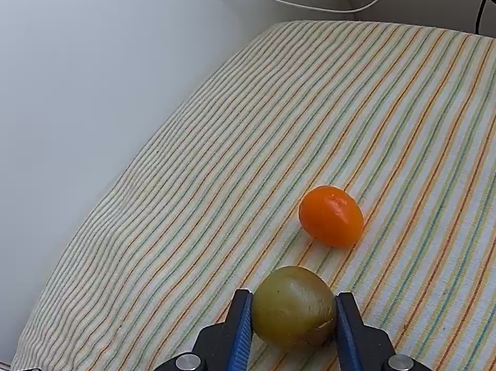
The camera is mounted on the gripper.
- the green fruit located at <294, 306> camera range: 0.104 meters
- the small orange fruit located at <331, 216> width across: 0.026 meters
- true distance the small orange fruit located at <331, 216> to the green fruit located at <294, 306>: 0.035 meters
